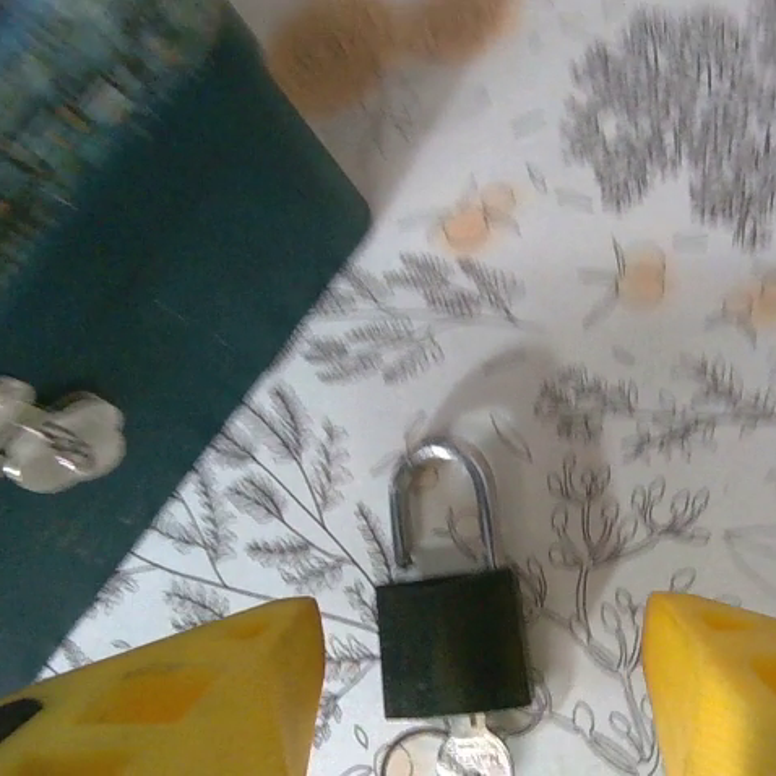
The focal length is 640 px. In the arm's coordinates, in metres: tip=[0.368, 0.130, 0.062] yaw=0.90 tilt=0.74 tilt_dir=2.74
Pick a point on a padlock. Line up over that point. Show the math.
Padlock: at (452, 643)
Where the gripper would land: (533, 606)
Gap right in the image ≈ -0.016 m
Gap up in the image ≈ -0.007 m
Image right, in the arm's axes = (cos(yaw), sin(yaw)) = (cos(0.90), sin(0.90)) = (0.622, 0.783)
Image up, in the arm's axes = (-sin(yaw), cos(yaw)) = (-0.783, 0.622)
Move = gap right · image right + gap up · image up = -0.016 · (0.622, 0.783) + (-0.007) · (-0.783, 0.622) = (-0.004, -0.017) m
New position = tip + move = (0.368, 0.130) + (-0.004, -0.017) = (0.364, 0.113) m
Distance to move = √((-0.004)² + (-0.017)²) = 0.017 m
Lined up before moving (within 0.02 m)? 0.017 < 0.02, so yes
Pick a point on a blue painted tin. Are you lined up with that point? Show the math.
Blue painted tin: at (130, 322)
Where the gripper would land: (533, 606)
Gap right in the image ≈ -0.070 m
Gap up in the image ≈ 0.056 m
Image right, in the arm's axes = (cos(yaw), sin(yaw)) = (cos(0.90), sin(0.90)) = (0.622, 0.783)
Image up, in the arm's axes = (-sin(yaw), cos(yaw)) = (-0.783, 0.622)
Move = gap right · image right + gap up · image up = -0.070 · (0.622, 0.783) + 0.056 · (-0.783, 0.622) = (-0.087, -0.020) m
New position = tip + move = (0.368, 0.130) + (-0.087, -0.020) = (0.281, 0.110) m
Distance to move = √((-0.087)² + (-0.020)²) = 0.089 m
Lined up (within 0.02 m)? 0.089 ≥ 0.02, so no
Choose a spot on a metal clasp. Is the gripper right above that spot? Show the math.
Metal clasp: at (41, 439)
Where the gripper would land: (533, 606)
Gap right in the image ≈ -0.085 m
Gap up in the image ≈ 0.033 m
Image right, in the arm's axes = (cos(yaw), sin(yaw)) = (cos(0.90), sin(0.90)) = (0.622, 0.783)
Image up, in the arm's axes = (-sin(yaw), cos(yaw)) = (-0.783, 0.622)
Move = gap right · image right + gap up · image up = -0.085 · (0.622, 0.783) + 0.033 · (-0.783, 0.622) = (-0.079, -0.046) m
New position = tip + move = (0.368, 0.130) + (-0.079, -0.046) = (0.289, 0.084) m
Distance to move = √((-0.079)² + (-0.046)²) = 0.091 m
Lined up (within 0.02 m)? 0.091 ≥ 0.02, so no
